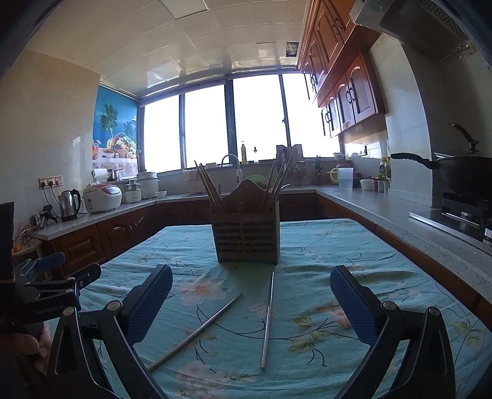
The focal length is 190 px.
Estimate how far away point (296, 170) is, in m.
1.754
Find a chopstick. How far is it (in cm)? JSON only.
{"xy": [269, 311], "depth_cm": 24.6}
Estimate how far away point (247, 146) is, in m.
2.109
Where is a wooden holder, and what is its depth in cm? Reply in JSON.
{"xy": [243, 237], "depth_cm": 40.6}
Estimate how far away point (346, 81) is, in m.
0.992
